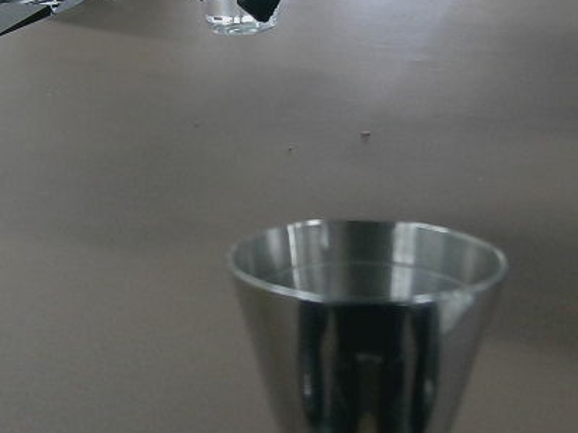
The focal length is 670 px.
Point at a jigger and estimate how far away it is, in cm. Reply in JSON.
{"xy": [366, 313], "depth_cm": 12.1}
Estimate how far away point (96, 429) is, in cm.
30.9
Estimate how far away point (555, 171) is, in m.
0.517
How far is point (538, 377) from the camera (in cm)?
33.5
